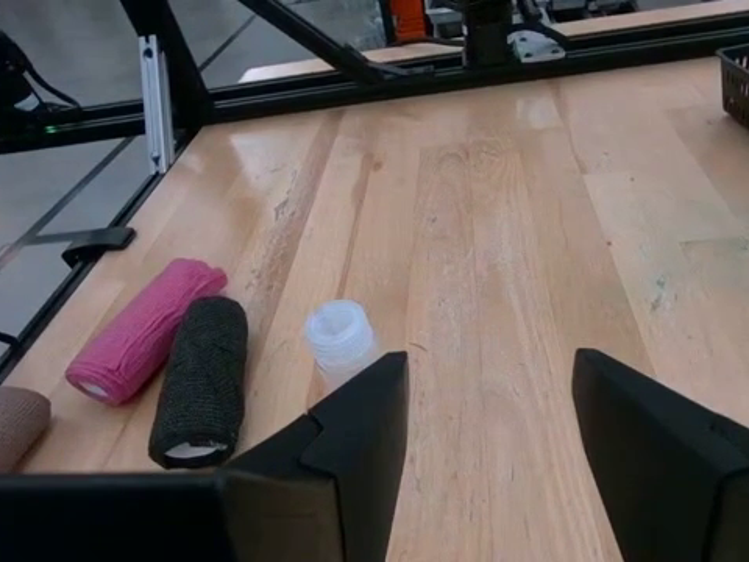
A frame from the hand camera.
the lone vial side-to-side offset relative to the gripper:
Left by 2.4 inches
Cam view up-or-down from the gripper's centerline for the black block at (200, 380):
Down
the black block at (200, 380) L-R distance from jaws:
Left by 5.6 inches
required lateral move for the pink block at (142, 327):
Left
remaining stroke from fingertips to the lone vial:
5.0 inches
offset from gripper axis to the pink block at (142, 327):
Left by 7.7 inches / down by 3.1 inches
